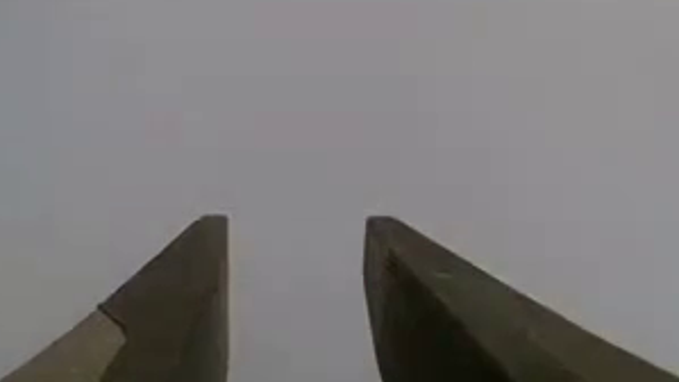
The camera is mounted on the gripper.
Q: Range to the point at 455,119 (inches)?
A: 8.1
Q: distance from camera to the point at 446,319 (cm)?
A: 7.8
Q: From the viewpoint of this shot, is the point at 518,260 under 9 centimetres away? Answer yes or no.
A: No
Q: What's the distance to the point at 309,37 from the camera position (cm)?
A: 20.0
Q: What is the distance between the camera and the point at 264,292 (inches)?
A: 6.3
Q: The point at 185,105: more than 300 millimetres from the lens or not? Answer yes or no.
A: No
